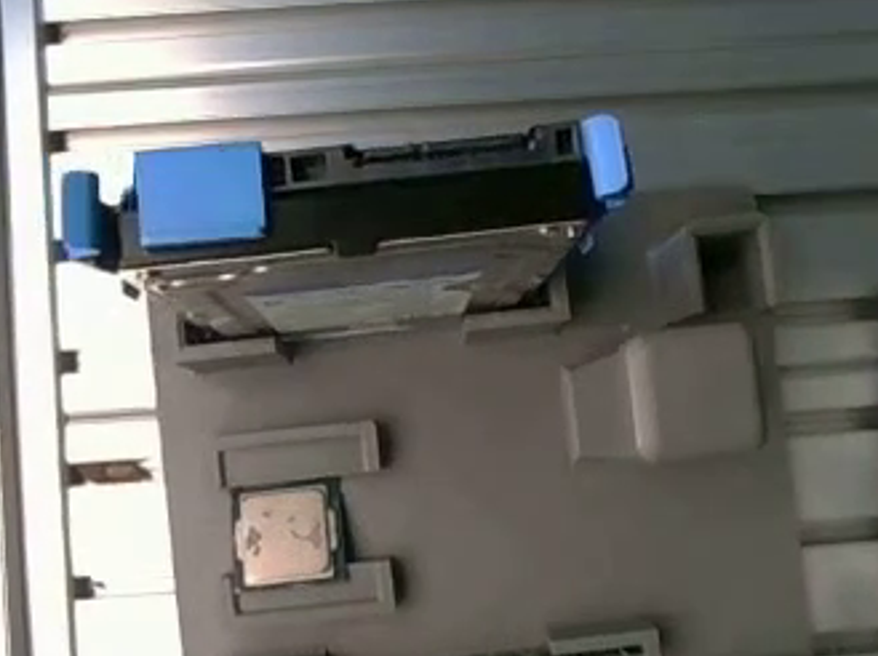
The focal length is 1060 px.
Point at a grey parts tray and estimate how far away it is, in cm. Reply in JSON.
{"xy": [559, 524], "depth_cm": 36.7}
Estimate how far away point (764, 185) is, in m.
0.381
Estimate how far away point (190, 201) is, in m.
0.216
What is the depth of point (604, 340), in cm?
37.0
